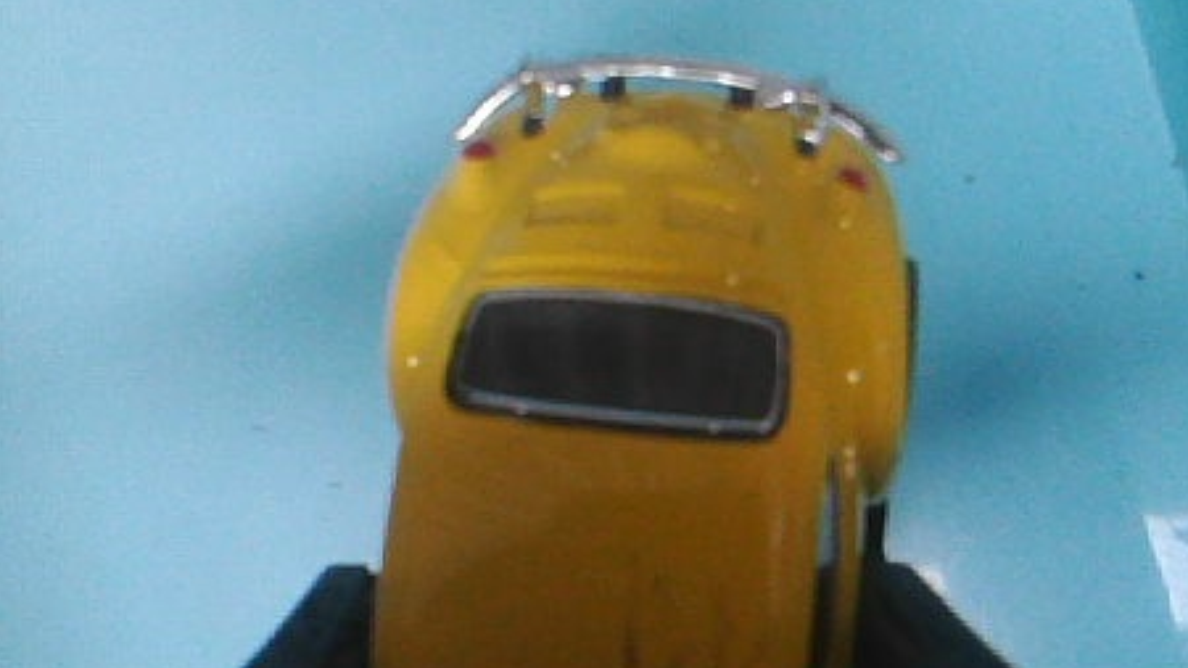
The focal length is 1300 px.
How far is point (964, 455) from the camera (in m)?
0.214
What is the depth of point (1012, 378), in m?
0.213
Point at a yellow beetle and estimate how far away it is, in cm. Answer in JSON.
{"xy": [650, 310], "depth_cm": 10.0}
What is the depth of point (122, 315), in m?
0.223
